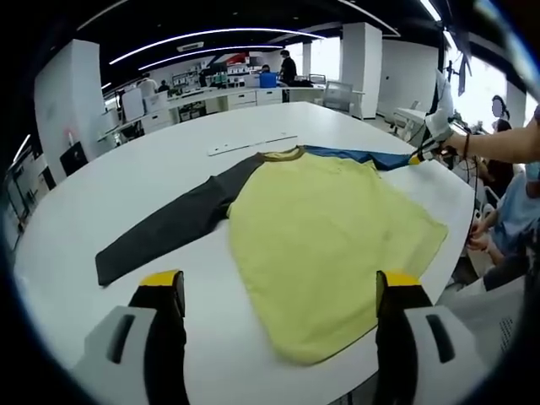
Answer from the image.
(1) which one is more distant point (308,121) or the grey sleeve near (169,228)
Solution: point (308,121)
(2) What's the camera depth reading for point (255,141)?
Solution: around 53.5 cm
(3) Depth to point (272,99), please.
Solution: around 223.4 cm
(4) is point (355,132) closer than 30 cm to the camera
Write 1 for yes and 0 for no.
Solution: 0
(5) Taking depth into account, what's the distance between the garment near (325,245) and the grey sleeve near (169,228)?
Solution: around 25.1 cm
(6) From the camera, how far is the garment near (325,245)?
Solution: around 23.6 cm
